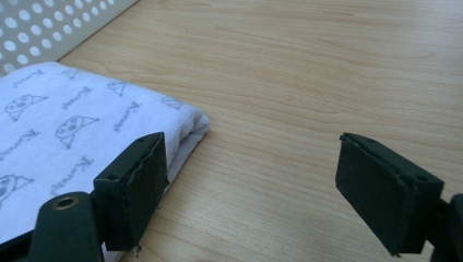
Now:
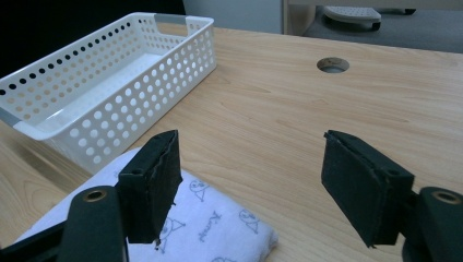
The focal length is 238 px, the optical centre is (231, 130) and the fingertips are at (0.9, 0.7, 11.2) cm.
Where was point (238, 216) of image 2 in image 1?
[160, 100]
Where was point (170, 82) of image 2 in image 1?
out of view
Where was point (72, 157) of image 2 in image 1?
out of view
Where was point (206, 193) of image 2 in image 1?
[126, 89]
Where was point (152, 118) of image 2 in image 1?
[72, 36]
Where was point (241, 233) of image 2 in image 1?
[161, 111]
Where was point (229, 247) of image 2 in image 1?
[146, 129]
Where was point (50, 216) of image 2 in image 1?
out of view
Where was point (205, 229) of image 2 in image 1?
[122, 119]
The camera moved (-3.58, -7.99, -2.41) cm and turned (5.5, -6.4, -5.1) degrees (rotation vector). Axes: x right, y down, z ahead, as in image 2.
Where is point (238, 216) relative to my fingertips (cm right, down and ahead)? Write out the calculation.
Same point in image 1: (160, 100)
Lens distortion: small
Without the rotation = (160, 100) rotated by (-5.5, 6.4, 5.1) degrees = (190, 119)
Parallax in y = 119 − 216 = -97 px
Pixels from centre = 119 − 130 = -11 px
Depth = (focal length × move down − pixels from centre × move ahead) / parallax = (238 × (-7.99) − (-11) × (-2.41)) / (-97) = (-1901.62 − 26.51) / (-97) = -1928.13 / (-97) = 19.9 cm
Right of the camera = (x − centre x) × depth / focal length = (238 − 231) × 19.9 / 238 = 0.6 cm
Down from the camera = (y − centre y) × depth / focal length = (216 − 130) × 19.9 / 238 = 7.2 cm
Offset = (right, down, depth) − fingertips = (0.6, 7.2, 19.9) − (0.9, 0.7, 11.2) = (-0.3, 6.5, 8.7) cm
Is that point where the fingertips would close? no
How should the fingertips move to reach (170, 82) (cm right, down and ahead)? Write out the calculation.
Same point in image 1: out of view, so can't triangulate
Depth ≈ 33.8 cm
Right of the camera = (x − centre x) × depth / focal length = (170 − 231) × 33.8 / 238 = -8.7 cm
Down from the camera = (y − centre y) × depth / focal length = (82 − 130) × 33.8 / 238 = -6.8 cm
Offset = (right, down, depth) − fingertips = (-8.7, -6.8, 33.8) − (0.9, 0.7, 11.2) = (-9.6, -7.5, 22.6) cm
Is that point where the fingertips would close? no
